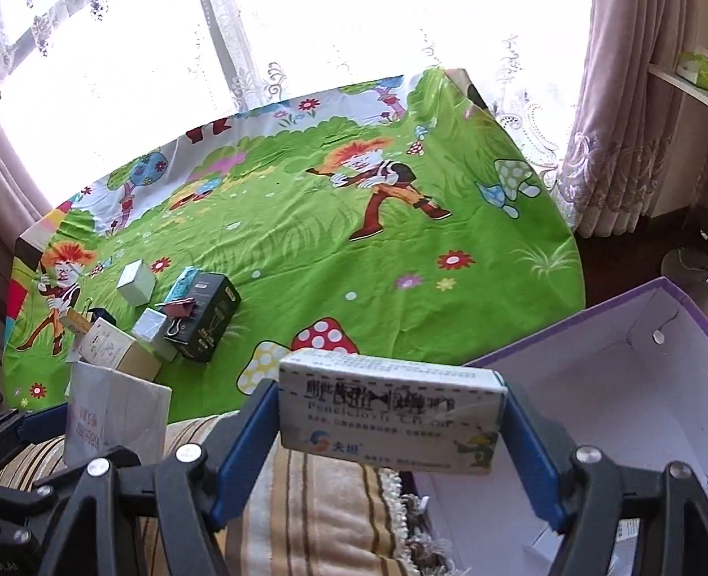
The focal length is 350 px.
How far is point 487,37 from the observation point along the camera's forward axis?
2.054 ft

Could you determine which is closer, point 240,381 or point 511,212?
point 240,381

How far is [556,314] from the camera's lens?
0.867 feet

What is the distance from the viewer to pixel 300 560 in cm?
12.1

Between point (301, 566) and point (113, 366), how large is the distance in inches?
10.57

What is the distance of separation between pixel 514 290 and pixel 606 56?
752mm

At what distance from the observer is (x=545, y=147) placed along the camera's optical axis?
92.2cm

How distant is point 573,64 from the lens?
0.648 metres

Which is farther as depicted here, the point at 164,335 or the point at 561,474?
the point at 164,335

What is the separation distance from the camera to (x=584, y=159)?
2.542ft

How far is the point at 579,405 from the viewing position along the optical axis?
0.962 ft

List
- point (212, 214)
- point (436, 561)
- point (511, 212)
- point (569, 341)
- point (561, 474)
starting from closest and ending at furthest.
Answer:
point (561, 474) < point (436, 561) < point (569, 341) < point (511, 212) < point (212, 214)

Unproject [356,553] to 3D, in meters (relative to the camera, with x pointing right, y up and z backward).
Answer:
(-0.002, -0.124, -0.128)

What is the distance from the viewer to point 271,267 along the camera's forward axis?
38.5 cm

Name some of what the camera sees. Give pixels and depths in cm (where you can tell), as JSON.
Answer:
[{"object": "white medicine box", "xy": [391, 411], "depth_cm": 10.1}, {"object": "striped cloth", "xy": [323, 550], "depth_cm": 12.7}, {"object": "open purple storage box", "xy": [685, 392]}]

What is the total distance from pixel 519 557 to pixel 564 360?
0.201m

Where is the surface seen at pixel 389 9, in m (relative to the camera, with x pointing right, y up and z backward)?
(0.058, 0.604, -0.572)

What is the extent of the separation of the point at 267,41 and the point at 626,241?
1314 millimetres
